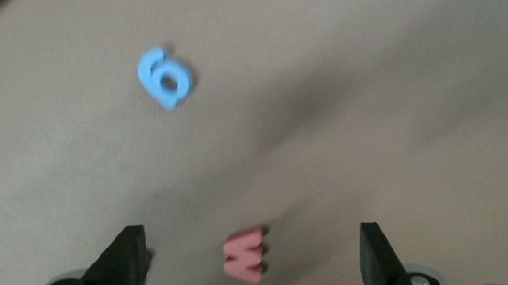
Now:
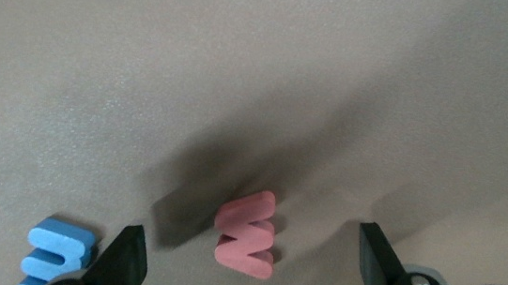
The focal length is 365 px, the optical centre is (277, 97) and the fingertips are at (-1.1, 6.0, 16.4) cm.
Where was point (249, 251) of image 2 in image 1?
[245, 266]
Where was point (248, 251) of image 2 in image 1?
[245, 266]
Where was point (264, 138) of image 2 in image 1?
[254, 186]
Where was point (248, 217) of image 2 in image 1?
[245, 245]
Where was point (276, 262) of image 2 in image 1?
[264, 272]
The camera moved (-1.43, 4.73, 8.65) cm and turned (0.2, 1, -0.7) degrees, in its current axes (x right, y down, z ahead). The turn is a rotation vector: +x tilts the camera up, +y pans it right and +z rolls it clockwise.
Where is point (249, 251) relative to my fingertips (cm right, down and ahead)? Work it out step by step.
In image 1: (245, 266)
Lens distortion: small, but the point shifts too little to triangulate reliably
Estimated depth ≈ 14.5 cm
Right of the camera = (x - centre x) · depth / focal length = (249 - 277) · 14.5 / 365 = -1.1 cm
Down from the camera = (y - centre y) · depth / focal length = (251 - 97) · 14.5 / 365 = 6.1 cm
From the fingertips = (right, down, depth) - fingertips = (-1.1, 6.1, 14.5) - (-1.1, 6.0, 16.4) = (0.0, 0.1, -1.9) cm
Between the fingers? yes
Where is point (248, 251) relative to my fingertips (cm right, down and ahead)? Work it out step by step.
In image 1: (245, 266)
Lens distortion: small, but the point shifts too little to triangulate reliably
Estimated depth ≈ 14.5 cm
Right of the camera = (x - centre x) · depth / focal length = (248 - 277) · 14.5 / 365 = -1.2 cm
Down from the camera = (y - centre y) · depth / focal length = (251 - 97) · 14.5 / 365 = 6.1 cm
From the fingertips = (right, down, depth) - fingertips = (-1.2, 6.1, 14.5) - (-1.1, 6.0, 16.4) = (-0.1, 0.1, -1.9) cm
Between the fingers? yes
